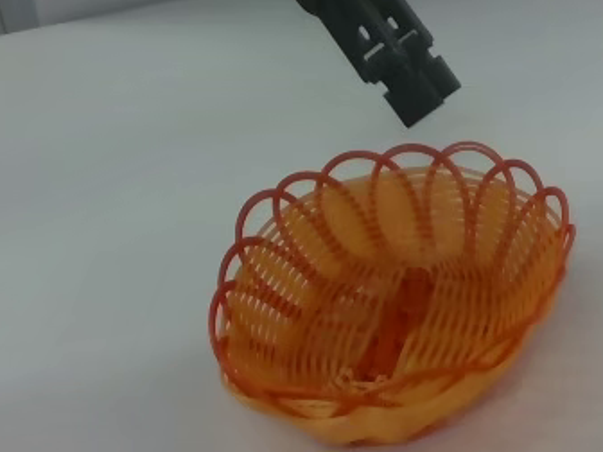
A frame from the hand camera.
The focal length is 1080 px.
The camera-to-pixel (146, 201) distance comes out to 583 millimetres.
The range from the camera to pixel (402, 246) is 468 millimetres.
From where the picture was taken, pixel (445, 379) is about 375 millimetres away.
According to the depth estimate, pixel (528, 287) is 430 millimetres from the camera.
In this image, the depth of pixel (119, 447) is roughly 411 millimetres.
